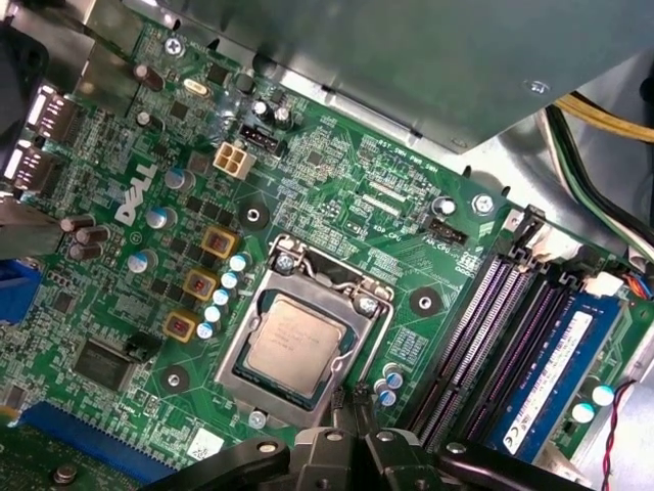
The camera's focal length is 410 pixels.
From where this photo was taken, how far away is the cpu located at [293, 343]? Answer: 15.3 centimeters
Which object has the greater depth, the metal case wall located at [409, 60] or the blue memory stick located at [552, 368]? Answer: the blue memory stick
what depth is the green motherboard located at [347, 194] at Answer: 15.4 centimeters
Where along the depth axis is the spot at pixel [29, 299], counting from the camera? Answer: 16.0 centimeters
